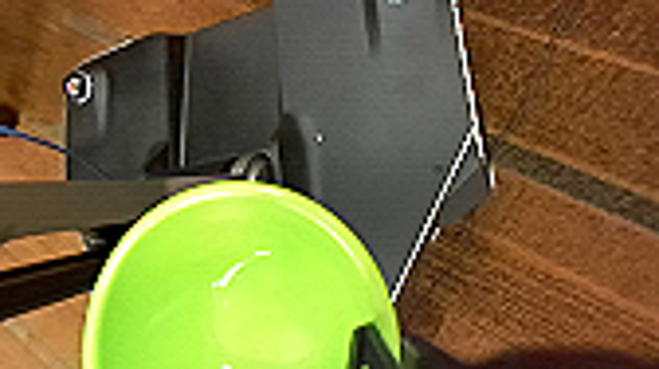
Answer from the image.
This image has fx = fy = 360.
1. I'd like to know the distance between the surface at column 327, row 245 and the surface at column 288, row 327. Report lengths in inches. Leave out the unit.
1.8
2. Camera distance of the surface at column 433, row 68? Report lengths in inches. Leave out the unit.
16.2
3. What depth would a depth sensor at the camera report for the surface at column 398, row 45? Report lengths in inches. Leave out the unit.
16.8
4. I'd like the distance from the camera to the surface at column 453, row 72. Report lengths in inches. Leave out the unit.
15.9
5. Is the surface at column 245, row 92 less than 29 inches from the camera?
yep
